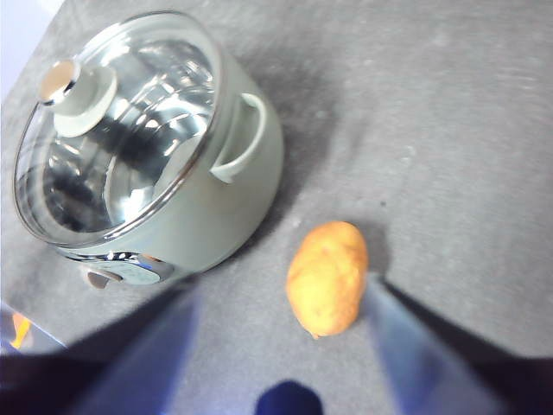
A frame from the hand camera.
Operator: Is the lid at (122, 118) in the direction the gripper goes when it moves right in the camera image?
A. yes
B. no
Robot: B
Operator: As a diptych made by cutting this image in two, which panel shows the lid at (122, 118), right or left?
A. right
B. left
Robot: B
